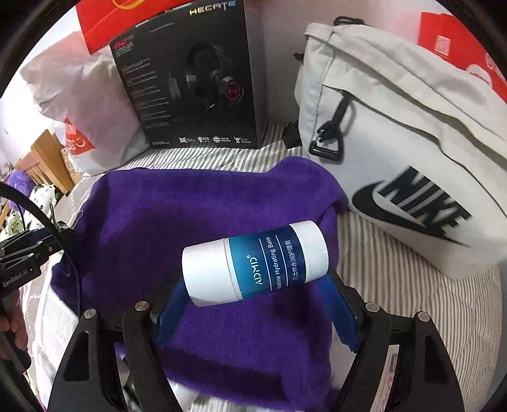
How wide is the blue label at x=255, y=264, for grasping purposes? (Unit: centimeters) 3.5 centimeters.
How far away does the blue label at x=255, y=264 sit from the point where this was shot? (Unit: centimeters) 9.0 centimeters.
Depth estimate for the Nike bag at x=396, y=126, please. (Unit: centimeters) 11.8 centimeters.
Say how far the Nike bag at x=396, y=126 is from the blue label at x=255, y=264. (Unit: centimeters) 15.2 centimeters.
